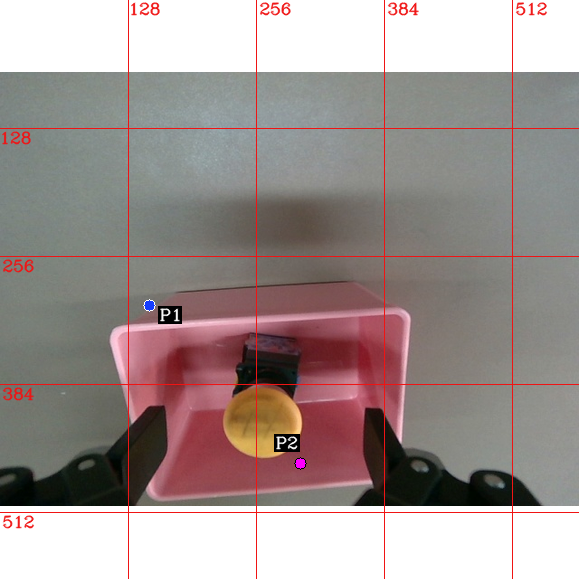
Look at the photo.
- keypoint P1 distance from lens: 234 millimeters.
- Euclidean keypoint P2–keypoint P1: 141 millimeters.
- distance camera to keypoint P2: 217 millimeters.
